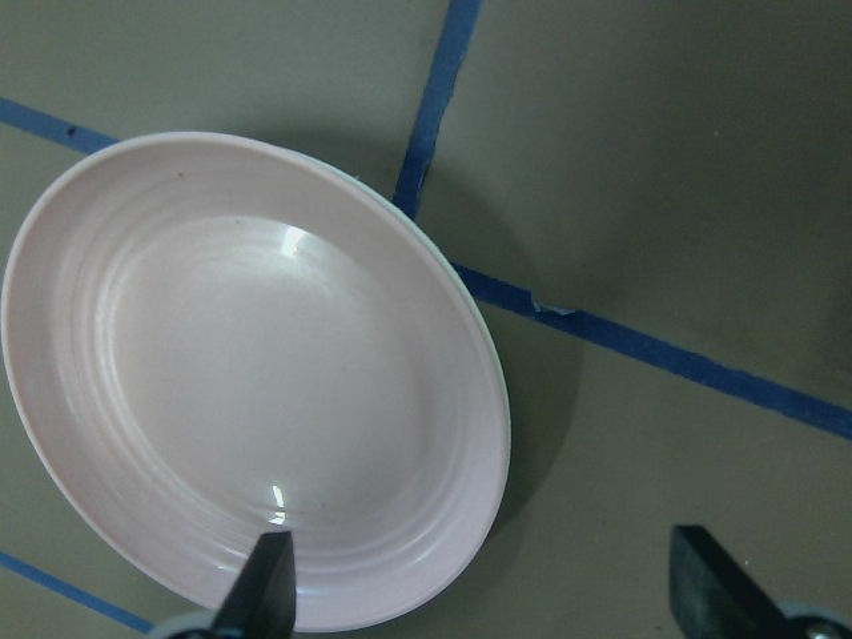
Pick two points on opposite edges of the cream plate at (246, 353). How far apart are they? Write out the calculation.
Actual size ~ 20.3 cm
Edges: (57, 180), (453, 577)
Apparent size = sqrt((453 - 57)**2 + (577 - 180)**2) = 561 px
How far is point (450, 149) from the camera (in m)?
0.217
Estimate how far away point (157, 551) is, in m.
0.277
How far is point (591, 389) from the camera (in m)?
0.230
